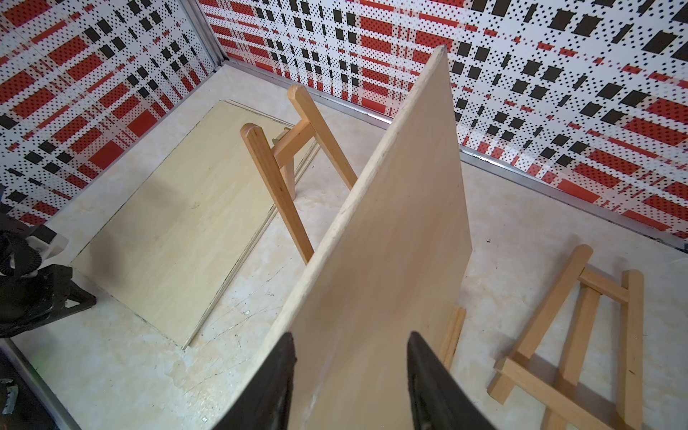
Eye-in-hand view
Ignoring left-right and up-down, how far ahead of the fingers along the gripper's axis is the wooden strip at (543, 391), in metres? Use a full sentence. The approach depth from the fingertips to the wooden strip at (543, 391) is about 0.120 m.
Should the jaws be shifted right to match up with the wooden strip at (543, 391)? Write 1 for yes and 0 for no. 1
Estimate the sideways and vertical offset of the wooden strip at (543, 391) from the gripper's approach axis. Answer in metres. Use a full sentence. In gripper coordinates, pointing the fingers straight at the wooden strip at (543, 391) calls for a shift of 0.252 m to the right and 0.244 m down.
